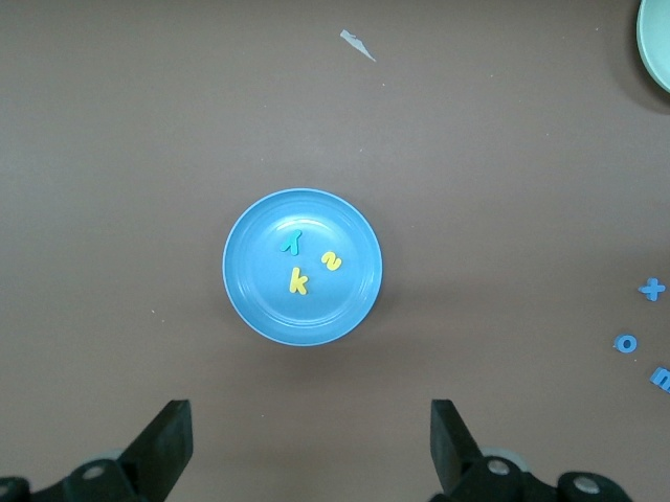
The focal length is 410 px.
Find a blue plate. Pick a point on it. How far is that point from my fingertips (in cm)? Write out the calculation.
Where the fingertips would meet: at (312, 408), depth: about 16.4 cm
Blue plate: at (298, 234), depth: about 51.4 cm
Ahead = object depth - fingertip depth = 51.4 - 16.4 = 35.0 cm
Right of the fingertips: about -3.9 cm
Down from the fingertips: about -8.9 cm
Straight-line distance = sqrt(ahead^2 + right^2 + down^2) = sqrt(35.0^2 + (-3.9)^2 + (-8.9)^2) = 36.3 cm
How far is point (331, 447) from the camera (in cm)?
55.1
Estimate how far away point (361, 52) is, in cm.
49.9
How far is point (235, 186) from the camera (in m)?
0.517
